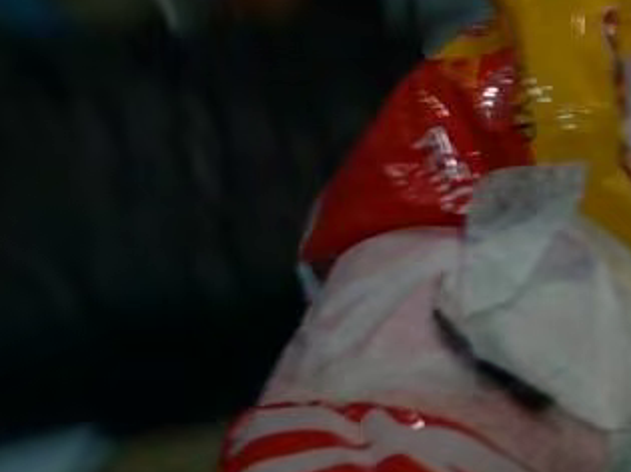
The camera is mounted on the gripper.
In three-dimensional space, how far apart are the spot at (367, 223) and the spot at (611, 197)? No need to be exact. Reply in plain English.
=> distance from the spot at (367, 223) to the spot at (611, 197) is roughly 1 inch
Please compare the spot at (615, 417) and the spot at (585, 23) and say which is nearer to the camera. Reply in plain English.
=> Looking at the spot at (615, 417) and the spot at (585, 23), the camera sits closer to the spot at (615, 417).
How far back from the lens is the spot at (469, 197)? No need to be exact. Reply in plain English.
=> The distance from the camera to the spot at (469, 197) is 3 inches.
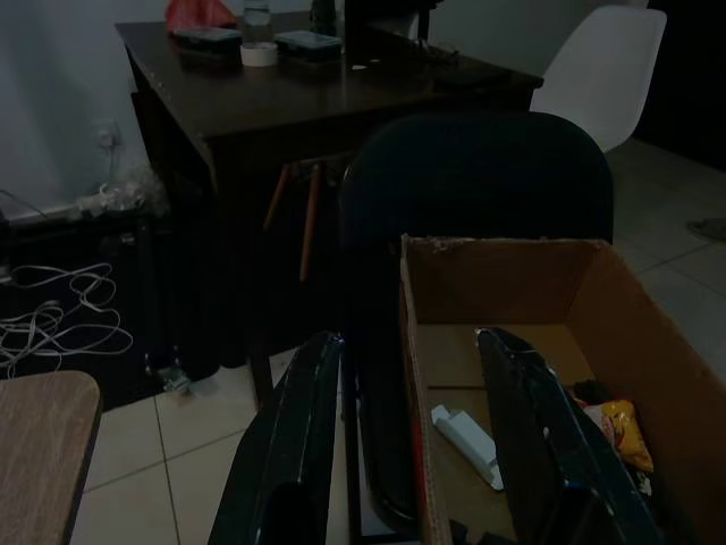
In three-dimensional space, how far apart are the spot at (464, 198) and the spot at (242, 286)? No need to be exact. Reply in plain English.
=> distance from the spot at (464, 198) to the spot at (242, 286) is roughly 16 inches
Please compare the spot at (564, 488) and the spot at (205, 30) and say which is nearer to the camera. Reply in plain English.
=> Looking at the spot at (564, 488) and the spot at (205, 30), the camera sits closer to the spot at (564, 488).
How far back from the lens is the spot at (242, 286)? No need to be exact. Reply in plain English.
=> The distance from the camera to the spot at (242, 286) is 32 inches.
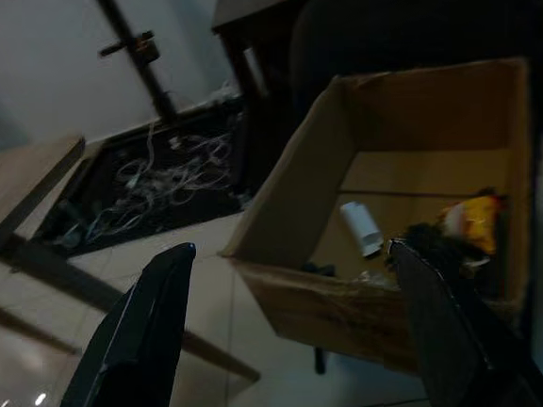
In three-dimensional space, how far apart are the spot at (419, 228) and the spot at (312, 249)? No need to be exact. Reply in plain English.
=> distance from the spot at (419, 228) to the spot at (312, 249) is roughly 7 inches
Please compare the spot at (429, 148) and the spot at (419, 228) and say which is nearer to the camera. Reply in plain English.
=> Looking at the spot at (429, 148) and the spot at (419, 228), the camera sits closer to the spot at (419, 228).
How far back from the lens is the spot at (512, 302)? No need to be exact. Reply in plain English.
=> The distance from the camera to the spot at (512, 302) is 13 inches.
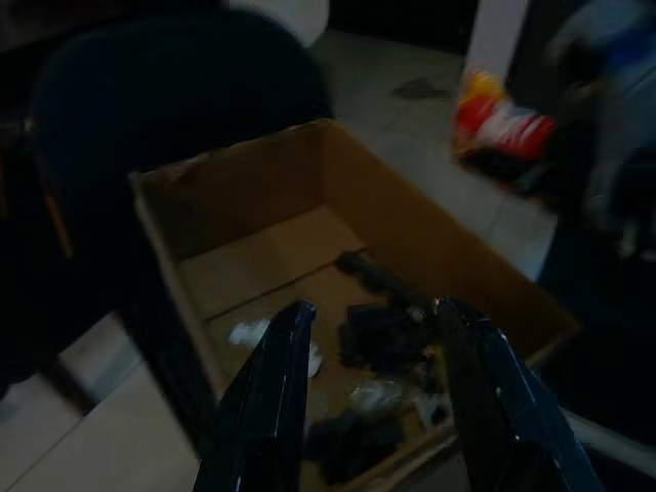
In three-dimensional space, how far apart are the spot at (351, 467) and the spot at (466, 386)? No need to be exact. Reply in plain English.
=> distance from the spot at (351, 467) to the spot at (466, 386) is roughly 14 inches
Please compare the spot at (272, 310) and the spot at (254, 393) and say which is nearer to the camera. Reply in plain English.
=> Looking at the spot at (272, 310) and the spot at (254, 393), the camera sits closer to the spot at (254, 393).
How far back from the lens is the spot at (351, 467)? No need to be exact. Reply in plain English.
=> The distance from the camera to the spot at (351, 467) is 15 inches.
